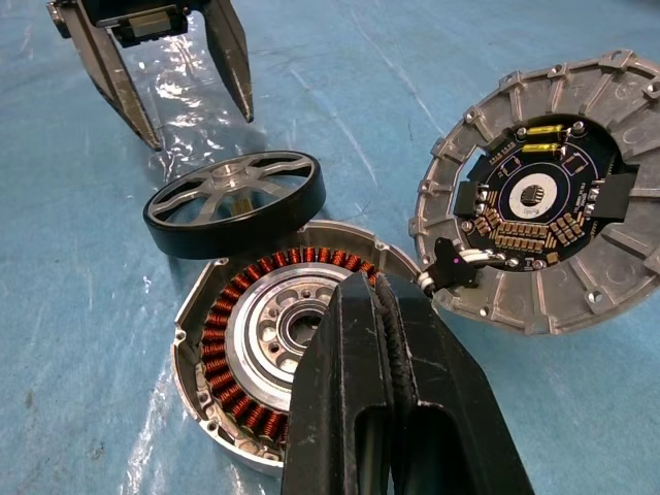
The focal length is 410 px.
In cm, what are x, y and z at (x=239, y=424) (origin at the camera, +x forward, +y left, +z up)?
(13.6, 2.9, -5.8)

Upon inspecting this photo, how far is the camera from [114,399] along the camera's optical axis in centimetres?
16.5

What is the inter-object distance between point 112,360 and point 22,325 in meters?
0.051

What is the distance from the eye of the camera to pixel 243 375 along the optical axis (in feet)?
0.474

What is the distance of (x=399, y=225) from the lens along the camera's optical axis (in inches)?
8.47

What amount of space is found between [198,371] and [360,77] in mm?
241

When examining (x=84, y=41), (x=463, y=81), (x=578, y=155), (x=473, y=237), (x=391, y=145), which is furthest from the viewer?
(x=463, y=81)

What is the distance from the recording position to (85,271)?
202 millimetres

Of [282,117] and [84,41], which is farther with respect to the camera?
[282,117]

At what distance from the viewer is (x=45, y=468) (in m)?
0.150

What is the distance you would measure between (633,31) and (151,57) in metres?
0.389

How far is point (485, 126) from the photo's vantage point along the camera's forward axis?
15.6cm

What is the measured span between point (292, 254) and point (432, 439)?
0.399 ft

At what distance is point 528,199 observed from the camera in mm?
138

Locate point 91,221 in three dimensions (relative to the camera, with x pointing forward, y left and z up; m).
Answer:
(0.222, 0.130, 0.016)

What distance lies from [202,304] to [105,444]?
0.065 metres

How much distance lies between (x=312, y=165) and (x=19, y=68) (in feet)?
0.951

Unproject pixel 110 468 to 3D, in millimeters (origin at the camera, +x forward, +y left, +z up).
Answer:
(150, 80, -81)

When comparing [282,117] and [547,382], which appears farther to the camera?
[282,117]

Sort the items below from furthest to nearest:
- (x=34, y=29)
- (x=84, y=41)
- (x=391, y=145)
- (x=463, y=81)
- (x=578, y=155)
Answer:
(x=34, y=29), (x=463, y=81), (x=391, y=145), (x=84, y=41), (x=578, y=155)

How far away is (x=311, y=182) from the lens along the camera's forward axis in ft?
0.581

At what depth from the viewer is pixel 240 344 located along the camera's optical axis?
5.96 inches

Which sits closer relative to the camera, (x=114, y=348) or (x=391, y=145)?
(x=114, y=348)
